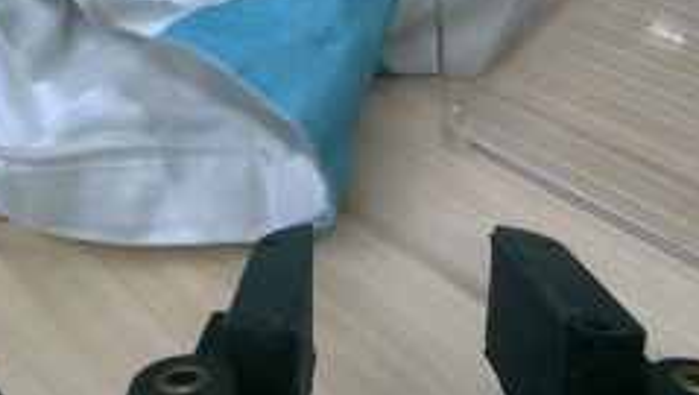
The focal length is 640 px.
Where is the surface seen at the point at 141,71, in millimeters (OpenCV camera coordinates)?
(-64, -38, 198)

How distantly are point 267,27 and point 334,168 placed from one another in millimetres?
40

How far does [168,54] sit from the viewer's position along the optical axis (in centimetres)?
19.5

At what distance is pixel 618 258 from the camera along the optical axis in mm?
171

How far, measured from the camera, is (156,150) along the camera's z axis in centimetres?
18.6

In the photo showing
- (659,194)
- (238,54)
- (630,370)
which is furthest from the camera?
(659,194)

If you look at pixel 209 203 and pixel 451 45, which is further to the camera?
pixel 451 45

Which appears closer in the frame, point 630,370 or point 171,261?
point 630,370

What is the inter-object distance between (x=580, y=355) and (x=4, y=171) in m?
0.177

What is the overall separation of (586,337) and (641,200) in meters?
0.124

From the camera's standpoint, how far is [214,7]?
0.179 m

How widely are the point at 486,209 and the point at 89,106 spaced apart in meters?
0.124

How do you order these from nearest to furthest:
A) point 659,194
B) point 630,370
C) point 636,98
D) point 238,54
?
point 630,370 < point 238,54 < point 659,194 < point 636,98

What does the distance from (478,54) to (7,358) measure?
175 millimetres

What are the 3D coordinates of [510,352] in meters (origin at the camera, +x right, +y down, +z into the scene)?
(0.023, 0.022, 0.090)

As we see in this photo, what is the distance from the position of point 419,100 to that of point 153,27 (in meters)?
0.088

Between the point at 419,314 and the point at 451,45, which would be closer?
the point at 419,314

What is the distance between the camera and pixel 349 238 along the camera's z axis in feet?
0.616

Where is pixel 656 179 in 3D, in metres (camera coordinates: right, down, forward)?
(0.089, -0.005, 0.184)

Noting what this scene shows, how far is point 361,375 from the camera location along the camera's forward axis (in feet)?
0.528

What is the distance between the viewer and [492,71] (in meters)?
0.221

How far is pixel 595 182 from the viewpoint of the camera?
0.187m

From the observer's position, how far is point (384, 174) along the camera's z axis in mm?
201
